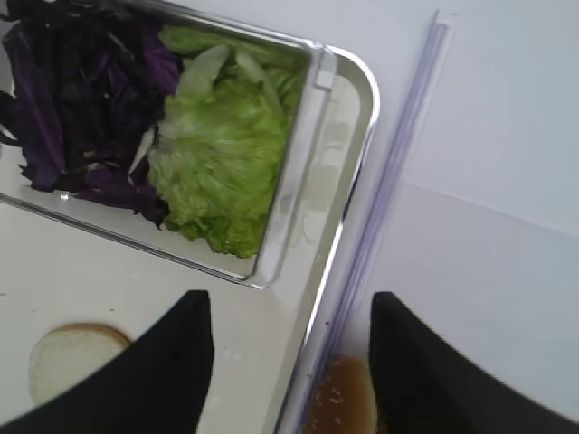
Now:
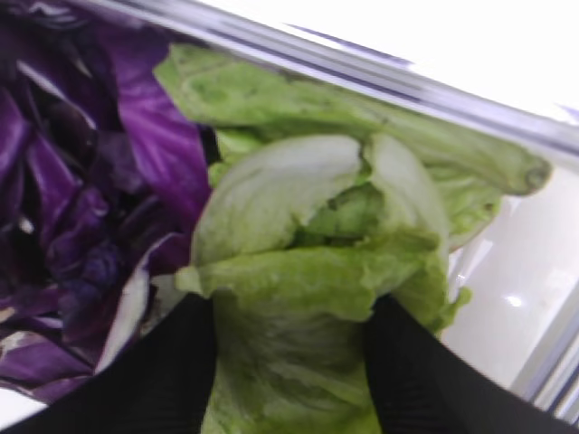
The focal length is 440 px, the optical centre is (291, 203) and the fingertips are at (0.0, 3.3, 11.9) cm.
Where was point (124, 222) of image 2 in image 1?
[145, 102]
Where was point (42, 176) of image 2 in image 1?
[113, 78]
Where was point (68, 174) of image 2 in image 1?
[123, 77]
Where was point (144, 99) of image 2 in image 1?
[154, 49]
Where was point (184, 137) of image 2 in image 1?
[169, 63]
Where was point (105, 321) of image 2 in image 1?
[135, 148]
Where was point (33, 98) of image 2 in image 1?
[111, 46]
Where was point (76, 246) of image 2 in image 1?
[125, 110]
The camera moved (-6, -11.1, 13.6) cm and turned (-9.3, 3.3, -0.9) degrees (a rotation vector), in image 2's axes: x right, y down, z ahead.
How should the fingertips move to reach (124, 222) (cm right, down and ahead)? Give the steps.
In image 1: (145, 102)
Lens distortion: small
With the camera's turn undone = (145, 102) rotated by (9.3, -3.3, 0.9) degrees = (110, 17)
Shift in y = 17 - 222 = -205 px
Pixels from centre = 17 - 203 = -186 px
Depth = (focal length * move down - pixels from centre * move ahead) / shift = (440 * (-11.1) - (-186) * 13.6) / (-205) = (-4884 - (-2529.6)) / (-205) = -2354.4 / (-205) = 11.5 cm
Right of the camera = (x - centre x) * depth / focal length = (124 - 291) * 11.5 / 440 = -4.4 cm
Down from the camera = (y - centre y) * depth / focal length = (222 - 203) * 11.5 / 440 = 0.5 cm
Offset = (right, down, depth) - fingertips = (-4.4, 0.5, 11.5) - (0.0, 3.3, 11.9) = (-4.4, -2.8, -0.4) cm
Would the fingertips close on that exact spot? no
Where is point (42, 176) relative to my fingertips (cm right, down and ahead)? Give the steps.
In image 1: (113, 78)
Lens distortion: small
With the camera's turn undone = (113, 78) rotated by (9.3, -3.3, 0.9) degrees = (73, -12)
Shift in y = -12 - 176 = -188 px
Pixels from centre = -12 - 203 = -215 px
Depth = (focal length * move down - pixels from centre * move ahead) / shift = (440 * (-11.1) - (-215) * 13.6) / (-188) = (-4884 - (-2924)) / (-188) = -1960 / (-188) = 10.4 cm
Right of the camera = (x - centre x) * depth / focal length = (42 - 291) * 10.4 / 440 = -5.9 cm
Down from the camera = (y - centre y) * depth / focal length = (176 - 203) * 10.4 / 440 = -0.6 cm
Offset = (right, down, depth) - fingertips = (-5.9, -0.6, 10.4) - (0.0, 3.3, 11.9) = (-5.9, -3.9, -1.5) cm
Would the fingertips close on that exact spot? no
